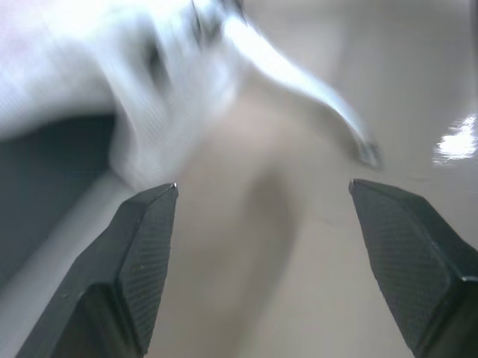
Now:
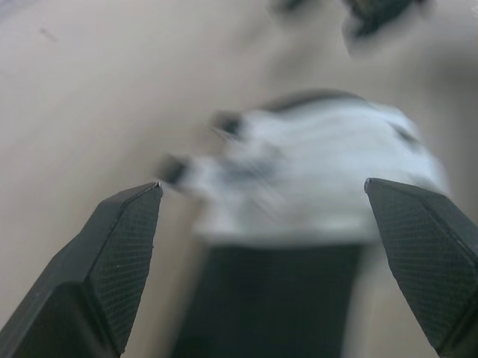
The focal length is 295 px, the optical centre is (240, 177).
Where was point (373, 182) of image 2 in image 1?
on the gripper
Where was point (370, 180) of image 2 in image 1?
on the gripper
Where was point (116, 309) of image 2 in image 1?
on the gripper
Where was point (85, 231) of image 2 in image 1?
on the gripper
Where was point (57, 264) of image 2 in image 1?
on the gripper
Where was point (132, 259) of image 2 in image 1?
on the gripper
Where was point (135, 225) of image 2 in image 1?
on the gripper
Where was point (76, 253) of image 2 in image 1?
on the gripper
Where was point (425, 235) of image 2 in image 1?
on the gripper
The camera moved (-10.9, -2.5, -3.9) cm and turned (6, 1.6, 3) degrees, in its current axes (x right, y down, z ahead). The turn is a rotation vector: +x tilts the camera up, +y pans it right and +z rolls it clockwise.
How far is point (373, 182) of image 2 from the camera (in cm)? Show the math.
In image 1: it moves with the camera, so can't triangulate
Depth: about 10.2 cm
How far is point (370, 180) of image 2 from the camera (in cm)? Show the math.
In image 1: it moves with the camera, so can't triangulate
Depth: about 10.5 cm
